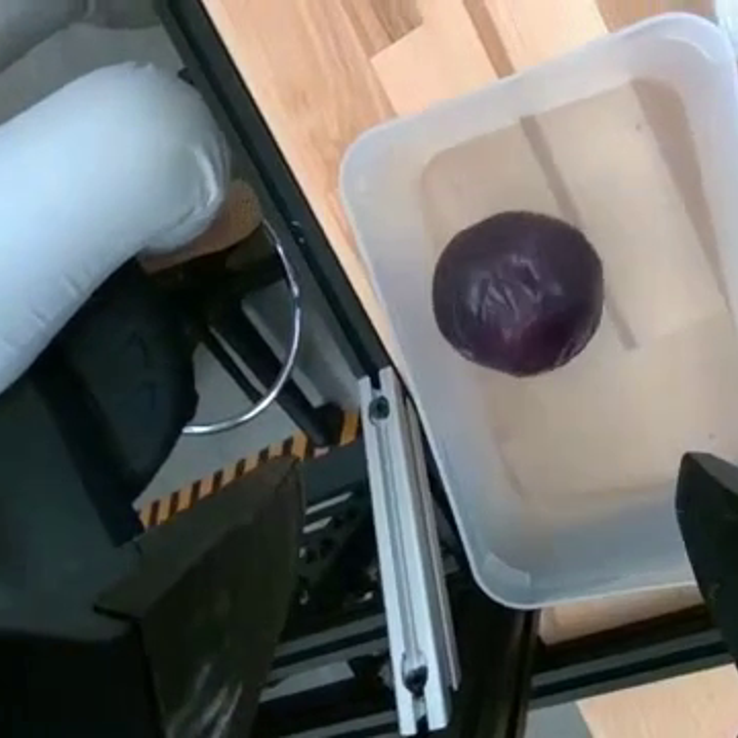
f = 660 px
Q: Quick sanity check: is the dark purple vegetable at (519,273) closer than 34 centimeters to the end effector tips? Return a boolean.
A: True
